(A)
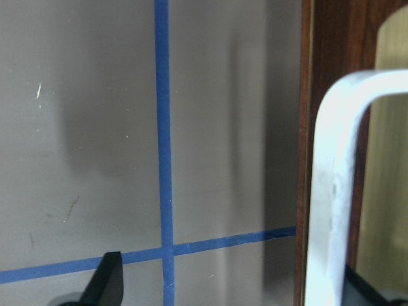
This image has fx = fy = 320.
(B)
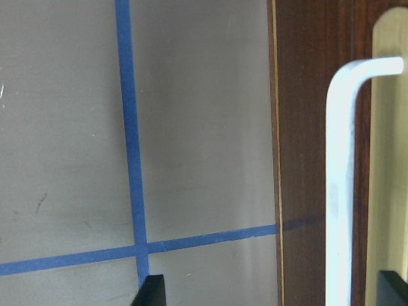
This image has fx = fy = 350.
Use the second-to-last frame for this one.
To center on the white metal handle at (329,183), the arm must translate right.
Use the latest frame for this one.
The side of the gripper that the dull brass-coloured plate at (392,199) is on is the right.
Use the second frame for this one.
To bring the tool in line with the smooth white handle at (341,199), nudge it right.
